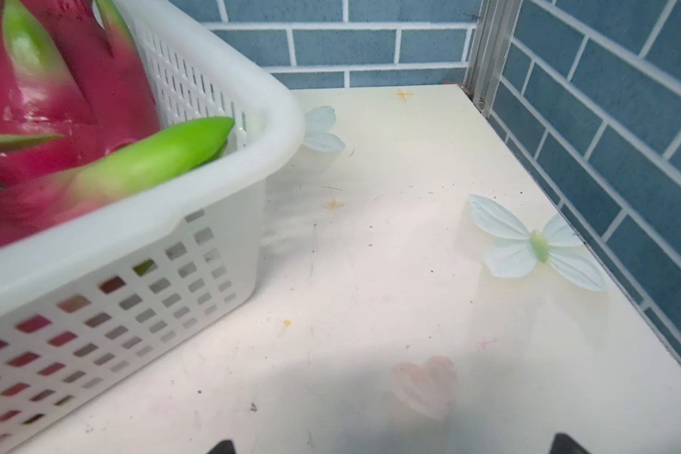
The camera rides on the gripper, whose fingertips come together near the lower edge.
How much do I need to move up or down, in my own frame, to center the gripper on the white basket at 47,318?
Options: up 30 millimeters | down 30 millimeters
up 30 millimeters
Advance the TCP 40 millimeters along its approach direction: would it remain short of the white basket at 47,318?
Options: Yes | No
No
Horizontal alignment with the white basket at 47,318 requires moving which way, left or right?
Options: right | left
left
